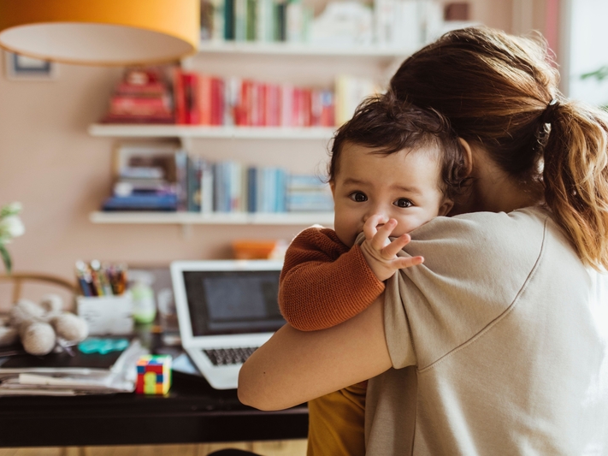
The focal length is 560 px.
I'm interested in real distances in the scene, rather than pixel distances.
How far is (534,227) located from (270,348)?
0.38m

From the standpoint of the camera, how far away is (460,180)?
87cm

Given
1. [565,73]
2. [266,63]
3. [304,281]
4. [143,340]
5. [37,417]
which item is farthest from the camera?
[266,63]

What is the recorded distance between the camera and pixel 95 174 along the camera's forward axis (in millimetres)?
3393

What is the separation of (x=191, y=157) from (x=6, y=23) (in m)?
1.91

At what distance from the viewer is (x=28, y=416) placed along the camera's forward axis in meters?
1.09

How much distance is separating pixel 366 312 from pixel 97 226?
119 inches

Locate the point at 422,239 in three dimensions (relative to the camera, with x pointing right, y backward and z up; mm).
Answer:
(151, -728, -14)

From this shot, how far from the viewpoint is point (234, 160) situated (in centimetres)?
346

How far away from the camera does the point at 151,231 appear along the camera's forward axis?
347 cm

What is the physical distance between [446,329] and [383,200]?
0.77 ft

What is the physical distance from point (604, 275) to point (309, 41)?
2.70m

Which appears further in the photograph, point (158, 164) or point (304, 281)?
point (158, 164)

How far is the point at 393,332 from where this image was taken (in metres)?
0.69

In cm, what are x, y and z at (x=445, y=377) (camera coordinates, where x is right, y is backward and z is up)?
(17, -68, -18)

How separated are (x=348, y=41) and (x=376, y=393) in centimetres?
277

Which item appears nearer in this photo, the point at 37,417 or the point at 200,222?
the point at 37,417

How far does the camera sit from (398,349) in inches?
27.1

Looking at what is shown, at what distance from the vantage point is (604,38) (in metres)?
2.80

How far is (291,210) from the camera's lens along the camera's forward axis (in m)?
3.28

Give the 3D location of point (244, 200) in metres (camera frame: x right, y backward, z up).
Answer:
(-0.35, -3.30, 0.16)

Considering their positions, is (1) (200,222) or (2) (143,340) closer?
(2) (143,340)

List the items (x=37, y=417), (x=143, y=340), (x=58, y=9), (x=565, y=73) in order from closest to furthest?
(x=37, y=417), (x=58, y=9), (x=143, y=340), (x=565, y=73)
